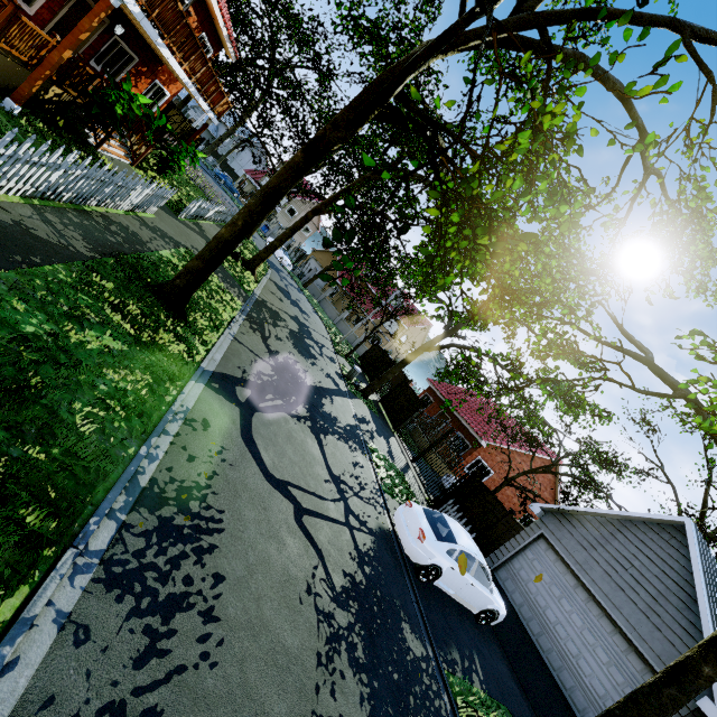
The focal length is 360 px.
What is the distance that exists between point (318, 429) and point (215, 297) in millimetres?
5500

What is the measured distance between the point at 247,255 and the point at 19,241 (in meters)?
18.0

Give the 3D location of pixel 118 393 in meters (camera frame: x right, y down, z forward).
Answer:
(-3.40, 0.50, 5.07)

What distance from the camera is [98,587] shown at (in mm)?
3244

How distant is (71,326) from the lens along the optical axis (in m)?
5.04

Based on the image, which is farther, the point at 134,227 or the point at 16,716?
the point at 134,227

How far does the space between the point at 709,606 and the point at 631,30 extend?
44.1 ft

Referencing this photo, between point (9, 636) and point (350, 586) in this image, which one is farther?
point (350, 586)

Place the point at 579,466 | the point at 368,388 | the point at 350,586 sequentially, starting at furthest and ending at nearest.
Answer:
1. the point at 368,388
2. the point at 579,466
3. the point at 350,586

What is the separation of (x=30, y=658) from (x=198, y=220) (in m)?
18.8

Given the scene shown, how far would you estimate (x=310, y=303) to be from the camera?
118 ft

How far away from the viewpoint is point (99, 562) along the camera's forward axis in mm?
3395

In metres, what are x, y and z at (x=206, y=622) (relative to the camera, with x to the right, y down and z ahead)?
(-1.62, 2.82, 3.83)

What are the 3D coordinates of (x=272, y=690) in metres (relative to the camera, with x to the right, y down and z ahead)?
(-0.93, 3.61, 3.90)

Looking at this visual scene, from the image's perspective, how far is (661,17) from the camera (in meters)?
6.48

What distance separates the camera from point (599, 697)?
9.74m

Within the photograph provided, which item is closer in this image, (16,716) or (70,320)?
(16,716)

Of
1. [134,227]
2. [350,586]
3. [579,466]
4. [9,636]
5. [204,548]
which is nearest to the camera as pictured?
[9,636]

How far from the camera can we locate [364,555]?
25.7ft

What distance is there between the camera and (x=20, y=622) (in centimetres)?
263

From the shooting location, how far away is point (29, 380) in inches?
154

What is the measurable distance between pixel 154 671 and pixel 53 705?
77 centimetres

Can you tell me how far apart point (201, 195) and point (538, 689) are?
28.2m
